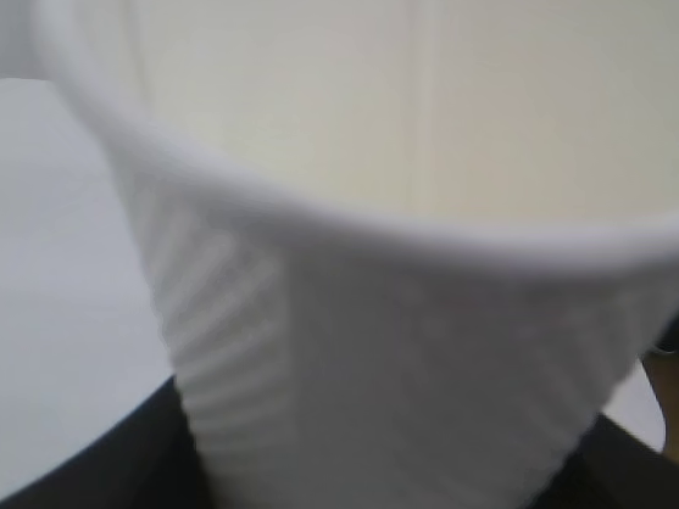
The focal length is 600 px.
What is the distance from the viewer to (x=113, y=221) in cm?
44.3

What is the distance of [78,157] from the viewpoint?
517 millimetres

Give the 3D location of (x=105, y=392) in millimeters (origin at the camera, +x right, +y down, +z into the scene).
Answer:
(-120, 71, 315)

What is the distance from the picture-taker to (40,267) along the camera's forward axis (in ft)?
1.29

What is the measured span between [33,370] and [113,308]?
0.189 feet

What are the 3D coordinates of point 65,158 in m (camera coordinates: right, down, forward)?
(-0.231, -0.081, 0.513)

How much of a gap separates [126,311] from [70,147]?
0.23m

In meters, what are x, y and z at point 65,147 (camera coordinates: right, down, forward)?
(-0.239, -0.093, 0.529)

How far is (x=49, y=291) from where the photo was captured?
1.231 feet

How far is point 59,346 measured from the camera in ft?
1.11

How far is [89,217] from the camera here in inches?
17.53

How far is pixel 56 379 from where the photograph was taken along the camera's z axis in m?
0.32

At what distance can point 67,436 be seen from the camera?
0.961ft

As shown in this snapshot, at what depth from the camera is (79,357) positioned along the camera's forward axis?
0.33m
